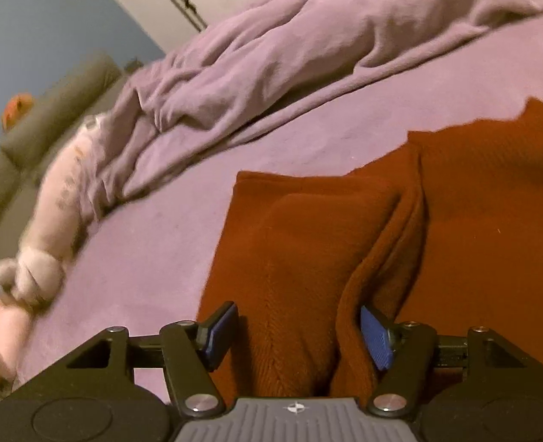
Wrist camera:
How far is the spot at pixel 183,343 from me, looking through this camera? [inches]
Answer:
approximately 3.3 inches
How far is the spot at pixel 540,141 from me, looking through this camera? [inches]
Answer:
approximately 5.5 inches
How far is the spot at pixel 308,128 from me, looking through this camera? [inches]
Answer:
approximately 15.3 inches
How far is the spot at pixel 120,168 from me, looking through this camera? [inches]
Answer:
approximately 27.1 inches
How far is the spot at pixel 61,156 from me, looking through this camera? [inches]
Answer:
approximately 30.9 inches
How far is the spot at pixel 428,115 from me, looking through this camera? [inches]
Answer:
approximately 10.4 inches
